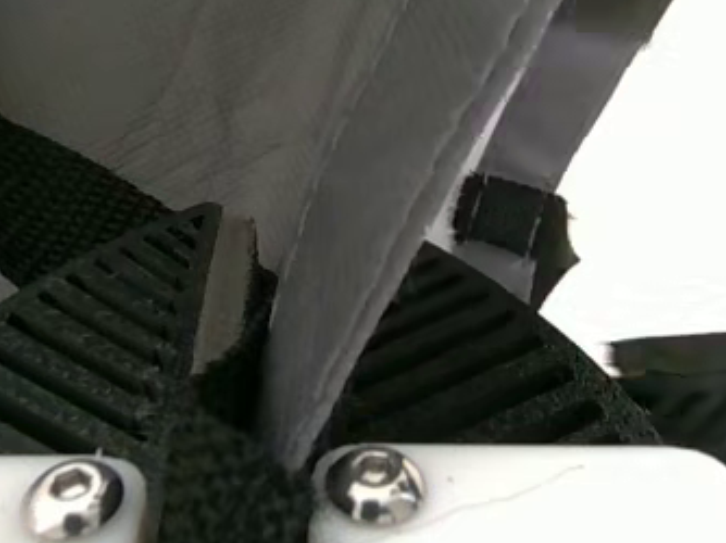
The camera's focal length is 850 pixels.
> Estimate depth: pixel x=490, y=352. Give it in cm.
10.3cm
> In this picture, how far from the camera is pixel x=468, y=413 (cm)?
9.5cm
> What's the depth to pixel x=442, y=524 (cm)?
7.5cm
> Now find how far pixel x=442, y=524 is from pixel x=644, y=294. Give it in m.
0.289m
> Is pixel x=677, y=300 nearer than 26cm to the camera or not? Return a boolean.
false
